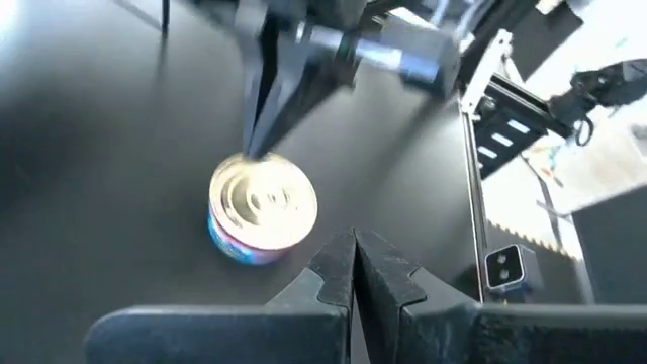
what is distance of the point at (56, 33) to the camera 31.7cm
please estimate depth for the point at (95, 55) 32.2cm
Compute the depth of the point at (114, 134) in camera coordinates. 28.4cm
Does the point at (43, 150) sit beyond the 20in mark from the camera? No
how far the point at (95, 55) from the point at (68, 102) 6.9cm
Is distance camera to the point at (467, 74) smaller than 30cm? No
